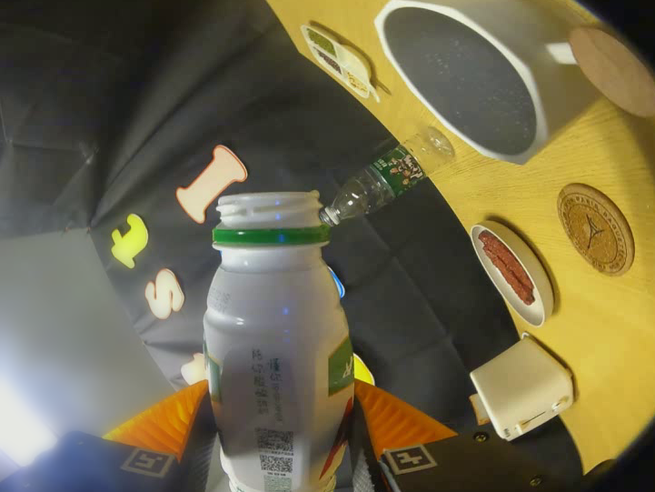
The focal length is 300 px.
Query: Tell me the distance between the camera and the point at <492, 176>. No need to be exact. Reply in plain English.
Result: The z-distance from the camera to the point at <492, 176> is 292mm.
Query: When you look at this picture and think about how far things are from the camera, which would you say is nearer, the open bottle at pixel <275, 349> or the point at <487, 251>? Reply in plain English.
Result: Of the point at <487, 251> and the open bottle at pixel <275, 349>, the one nearer the lens is the open bottle at pixel <275, 349>.
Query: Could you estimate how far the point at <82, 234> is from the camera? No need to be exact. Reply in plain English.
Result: The camera sees the point at <82, 234> at a depth of 1112mm.
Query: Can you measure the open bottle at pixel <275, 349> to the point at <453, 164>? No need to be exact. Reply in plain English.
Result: The distance from the open bottle at pixel <275, 349> to the point at <453, 164> is 395mm.
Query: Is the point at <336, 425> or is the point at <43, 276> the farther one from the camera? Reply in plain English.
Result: Ranking the point at <336, 425> and the point at <43, 276> by depth, the farther comes out as the point at <43, 276>.
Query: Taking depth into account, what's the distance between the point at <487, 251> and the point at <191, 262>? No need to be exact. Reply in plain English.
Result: The point at <487, 251> and the point at <191, 262> are 885mm apart.
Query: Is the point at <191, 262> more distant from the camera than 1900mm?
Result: No
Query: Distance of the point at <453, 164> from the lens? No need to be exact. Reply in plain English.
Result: The point at <453, 164> sits 381mm from the camera.
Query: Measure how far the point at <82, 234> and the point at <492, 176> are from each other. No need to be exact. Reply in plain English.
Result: The direct distance between the point at <82, 234> and the point at <492, 176> works out to 1615mm.
